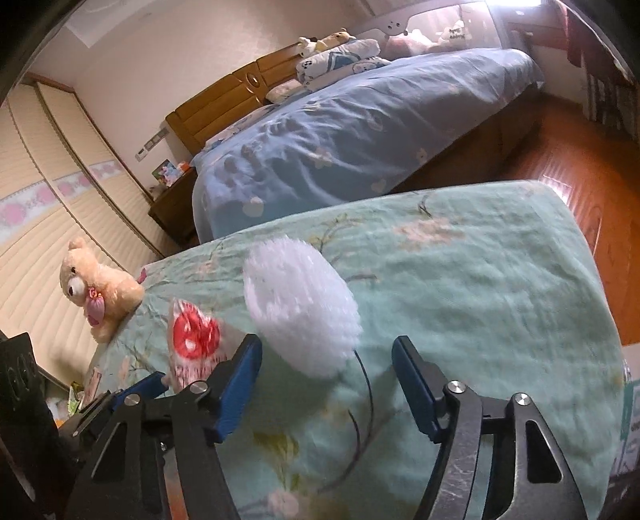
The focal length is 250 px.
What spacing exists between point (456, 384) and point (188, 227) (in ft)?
7.396

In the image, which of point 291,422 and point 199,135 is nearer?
point 291,422

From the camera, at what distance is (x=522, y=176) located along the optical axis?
0.727m

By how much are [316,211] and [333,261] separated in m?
0.082

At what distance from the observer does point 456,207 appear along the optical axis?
0.164 meters

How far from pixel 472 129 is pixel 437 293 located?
28.34 inches

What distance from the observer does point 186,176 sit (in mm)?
1691

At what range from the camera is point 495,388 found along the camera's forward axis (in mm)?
84

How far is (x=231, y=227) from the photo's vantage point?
0.382 metres

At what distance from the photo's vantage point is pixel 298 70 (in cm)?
122.0

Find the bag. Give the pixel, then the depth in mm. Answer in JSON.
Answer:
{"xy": [194, 340], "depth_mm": 132}

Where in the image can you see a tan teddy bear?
(96, 288)

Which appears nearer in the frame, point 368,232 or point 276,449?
point 276,449

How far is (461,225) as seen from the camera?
0.151 m

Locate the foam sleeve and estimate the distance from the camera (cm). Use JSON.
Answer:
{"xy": [300, 312], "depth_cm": 10.2}

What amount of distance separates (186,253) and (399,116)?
0.496 meters

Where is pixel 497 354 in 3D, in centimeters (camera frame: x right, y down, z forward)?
(8.3, 3.8, 9.3)

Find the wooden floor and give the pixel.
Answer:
(579, 172)

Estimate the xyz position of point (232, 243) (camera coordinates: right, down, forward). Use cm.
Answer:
(-11.9, -3.9, 29.8)

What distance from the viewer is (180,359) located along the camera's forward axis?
0.407 feet

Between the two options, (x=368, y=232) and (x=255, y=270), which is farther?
(x=368, y=232)
